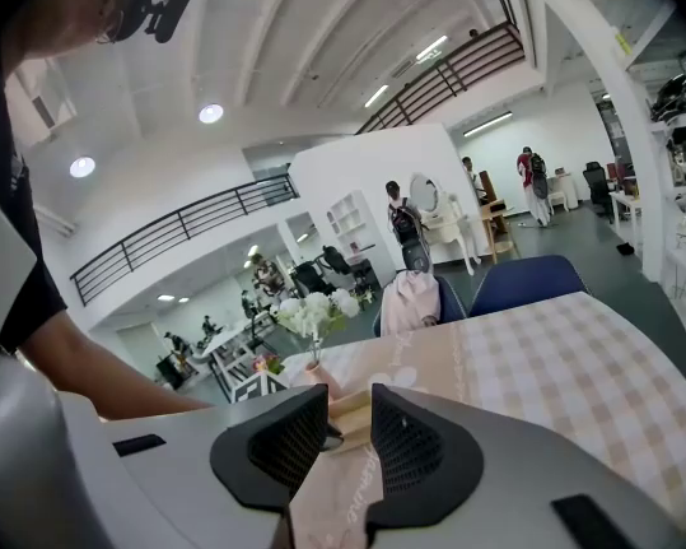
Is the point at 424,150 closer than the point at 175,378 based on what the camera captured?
Yes

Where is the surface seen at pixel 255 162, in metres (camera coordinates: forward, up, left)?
(4.909, 3.256, 2.506)

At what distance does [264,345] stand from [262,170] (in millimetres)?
4833

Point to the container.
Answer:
[349,414]

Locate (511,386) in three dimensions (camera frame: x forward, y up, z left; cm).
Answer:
(25.6, -20.5, -32.0)

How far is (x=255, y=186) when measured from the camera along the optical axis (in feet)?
15.34

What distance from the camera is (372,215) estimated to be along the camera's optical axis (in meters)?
3.70

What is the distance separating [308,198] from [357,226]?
1688 mm

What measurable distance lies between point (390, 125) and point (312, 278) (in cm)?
419.4

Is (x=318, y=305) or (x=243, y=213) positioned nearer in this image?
(x=318, y=305)

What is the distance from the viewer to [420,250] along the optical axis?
7.453 ft

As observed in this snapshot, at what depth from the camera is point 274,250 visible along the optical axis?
5.59m

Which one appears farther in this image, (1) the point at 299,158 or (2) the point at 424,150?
(1) the point at 299,158

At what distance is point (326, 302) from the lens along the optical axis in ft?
1.31

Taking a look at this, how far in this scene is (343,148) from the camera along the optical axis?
3374 mm

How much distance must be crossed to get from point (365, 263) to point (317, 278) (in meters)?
1.23

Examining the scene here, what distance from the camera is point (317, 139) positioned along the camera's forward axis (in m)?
5.71

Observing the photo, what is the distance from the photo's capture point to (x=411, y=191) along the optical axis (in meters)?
2.90
